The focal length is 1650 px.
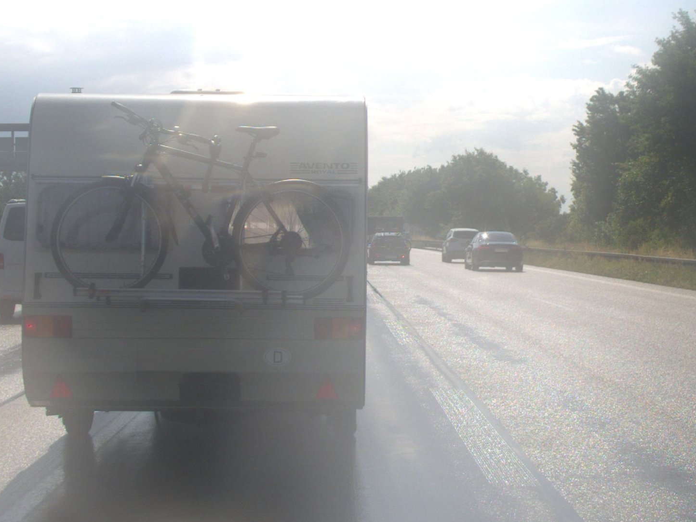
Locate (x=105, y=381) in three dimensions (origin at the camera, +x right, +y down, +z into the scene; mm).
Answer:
(-1466, 721, 10009)

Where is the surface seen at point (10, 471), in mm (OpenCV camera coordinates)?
(-2051, 1272, 10041)

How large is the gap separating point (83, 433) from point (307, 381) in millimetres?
1419

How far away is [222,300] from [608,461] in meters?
3.05

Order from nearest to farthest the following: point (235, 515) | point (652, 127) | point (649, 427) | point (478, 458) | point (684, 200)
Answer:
point (235, 515) → point (478, 458) → point (649, 427) → point (684, 200) → point (652, 127)

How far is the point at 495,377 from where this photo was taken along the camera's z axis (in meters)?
17.0

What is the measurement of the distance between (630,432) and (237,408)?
3640mm

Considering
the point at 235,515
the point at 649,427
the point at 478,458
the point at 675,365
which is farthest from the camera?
the point at 675,365

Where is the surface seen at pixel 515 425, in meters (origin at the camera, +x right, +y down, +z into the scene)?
(1.31, 1.27, 12.90)

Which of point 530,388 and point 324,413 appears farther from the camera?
point 530,388

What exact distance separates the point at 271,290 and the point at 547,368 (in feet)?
29.1

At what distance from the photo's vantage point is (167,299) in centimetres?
973

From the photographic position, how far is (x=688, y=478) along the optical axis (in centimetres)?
1020

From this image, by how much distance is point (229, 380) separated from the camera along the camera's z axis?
10.1 metres

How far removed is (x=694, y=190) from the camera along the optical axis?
2592 inches

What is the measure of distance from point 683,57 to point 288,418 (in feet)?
169

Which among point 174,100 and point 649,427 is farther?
point 649,427

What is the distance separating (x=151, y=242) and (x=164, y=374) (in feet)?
2.63

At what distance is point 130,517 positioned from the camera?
8732 mm

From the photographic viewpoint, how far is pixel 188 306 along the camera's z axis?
31.4 feet

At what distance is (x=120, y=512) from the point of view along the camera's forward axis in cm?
881

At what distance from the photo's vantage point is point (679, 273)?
160 feet

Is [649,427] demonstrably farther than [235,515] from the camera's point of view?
Yes
